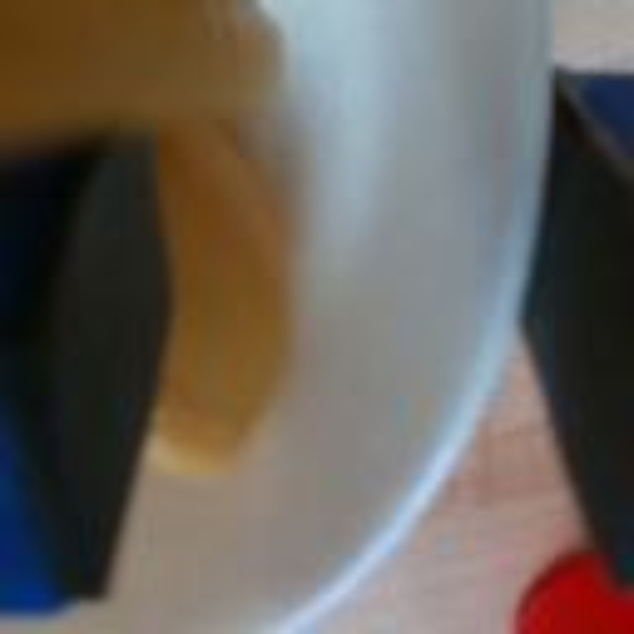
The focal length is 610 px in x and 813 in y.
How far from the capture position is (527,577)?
0.181m

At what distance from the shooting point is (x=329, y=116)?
0.102m

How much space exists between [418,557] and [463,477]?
27 mm

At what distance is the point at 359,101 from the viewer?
0.097m

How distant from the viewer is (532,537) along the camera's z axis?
6.74 inches

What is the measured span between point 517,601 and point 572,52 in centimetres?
12.9

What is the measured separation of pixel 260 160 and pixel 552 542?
0.397 ft

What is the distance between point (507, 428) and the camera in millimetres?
149

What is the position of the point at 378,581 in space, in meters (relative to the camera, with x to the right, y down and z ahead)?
(0.018, 0.058, 0.179)

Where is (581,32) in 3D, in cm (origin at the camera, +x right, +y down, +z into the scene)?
(4.4, -3.6, 10.4)

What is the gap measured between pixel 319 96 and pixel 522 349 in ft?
0.219

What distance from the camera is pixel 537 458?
0.155m

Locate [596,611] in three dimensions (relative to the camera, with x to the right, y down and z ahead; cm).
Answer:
(7.5, 6.0, 16.7)

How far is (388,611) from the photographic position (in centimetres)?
18.6

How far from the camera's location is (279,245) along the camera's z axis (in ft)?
0.348

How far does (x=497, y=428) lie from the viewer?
14.9 centimetres
